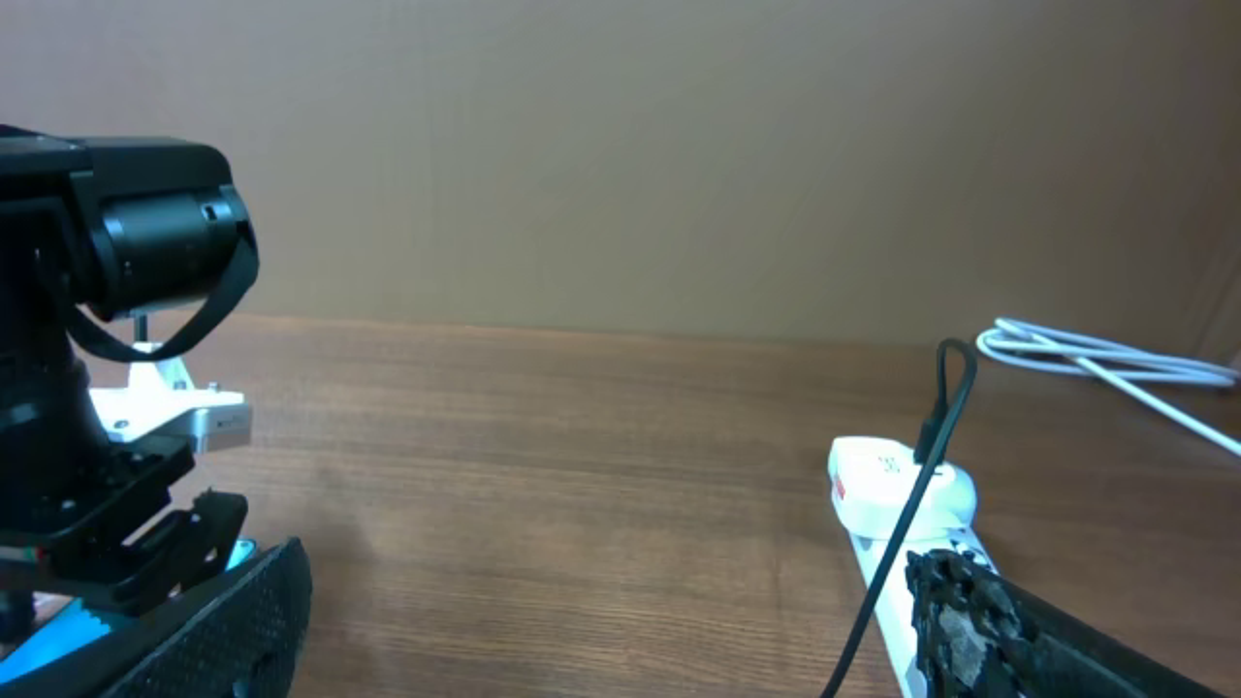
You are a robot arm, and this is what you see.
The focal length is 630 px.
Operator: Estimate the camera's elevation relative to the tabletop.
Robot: 25.9 cm.
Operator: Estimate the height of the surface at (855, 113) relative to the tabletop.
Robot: 21.9 cm.
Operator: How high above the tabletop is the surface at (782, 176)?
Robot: 16.2 cm.
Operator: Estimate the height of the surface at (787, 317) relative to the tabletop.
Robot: 2.4 cm.
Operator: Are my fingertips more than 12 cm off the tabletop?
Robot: Yes.
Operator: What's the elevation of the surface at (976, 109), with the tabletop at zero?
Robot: 22.7 cm.
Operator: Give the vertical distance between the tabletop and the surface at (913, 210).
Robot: 13.7 cm.
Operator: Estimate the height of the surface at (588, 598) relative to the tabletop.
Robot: 0.0 cm.
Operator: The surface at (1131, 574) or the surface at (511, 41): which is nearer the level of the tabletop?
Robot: The surface at (1131, 574).
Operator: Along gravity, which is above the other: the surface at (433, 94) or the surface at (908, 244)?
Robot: The surface at (433, 94).
